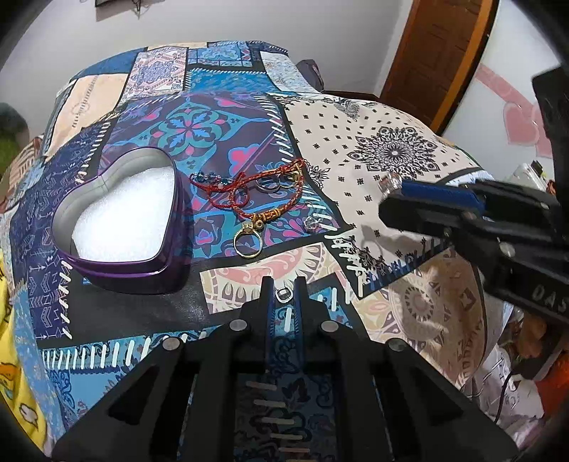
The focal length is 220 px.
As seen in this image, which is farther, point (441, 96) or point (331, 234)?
point (441, 96)

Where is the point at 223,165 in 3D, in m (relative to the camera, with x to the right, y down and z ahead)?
(-0.053, -0.054, 0.177)

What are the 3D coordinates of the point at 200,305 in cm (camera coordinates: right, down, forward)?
(-4.7, 4.2, 10.9)

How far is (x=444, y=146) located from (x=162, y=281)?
0.321 meters

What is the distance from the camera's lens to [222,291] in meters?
0.118

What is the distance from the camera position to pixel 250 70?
496 millimetres

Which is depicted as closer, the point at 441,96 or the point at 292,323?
the point at 292,323

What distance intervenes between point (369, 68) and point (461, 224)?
2.203 metres

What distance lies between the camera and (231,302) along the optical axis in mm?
114

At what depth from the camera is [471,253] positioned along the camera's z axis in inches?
2.52

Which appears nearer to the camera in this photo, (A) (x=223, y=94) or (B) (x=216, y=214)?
(B) (x=216, y=214)

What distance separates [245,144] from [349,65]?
1.914 metres

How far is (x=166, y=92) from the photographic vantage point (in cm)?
37.3

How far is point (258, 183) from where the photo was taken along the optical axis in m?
0.178

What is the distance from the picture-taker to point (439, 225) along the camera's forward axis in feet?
0.264

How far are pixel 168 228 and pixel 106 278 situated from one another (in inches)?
1.88

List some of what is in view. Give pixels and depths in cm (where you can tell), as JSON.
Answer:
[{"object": "gold ring", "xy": [248, 241]}, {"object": "small silver ring", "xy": [283, 294]}, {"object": "purple heart-shaped tin", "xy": [122, 227], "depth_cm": 10.0}, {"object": "wooden door", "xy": [440, 53]}, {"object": "braided bracelet", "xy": [285, 206]}]

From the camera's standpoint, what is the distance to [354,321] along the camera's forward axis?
118mm
